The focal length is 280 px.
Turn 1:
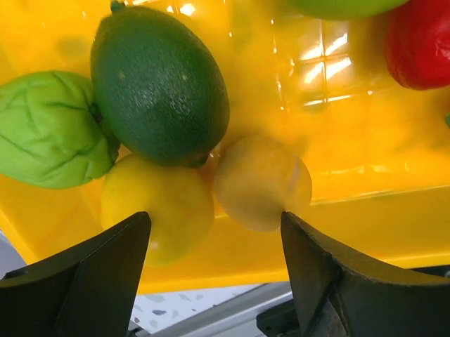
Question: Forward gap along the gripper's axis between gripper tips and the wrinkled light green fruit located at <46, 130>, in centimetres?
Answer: 2.4 cm

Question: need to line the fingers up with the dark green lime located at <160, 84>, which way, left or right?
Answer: left

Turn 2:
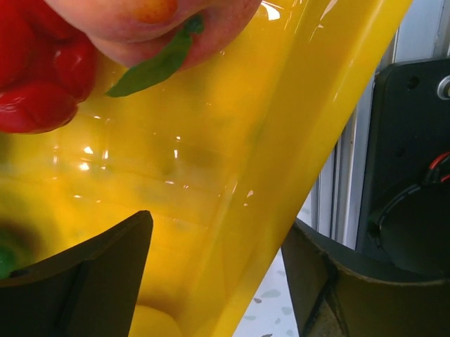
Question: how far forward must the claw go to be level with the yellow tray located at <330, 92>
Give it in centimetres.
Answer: 0.7 cm

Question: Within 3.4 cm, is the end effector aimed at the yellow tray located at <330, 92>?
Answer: no

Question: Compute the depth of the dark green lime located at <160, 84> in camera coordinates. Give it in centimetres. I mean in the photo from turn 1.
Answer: 12.0 cm

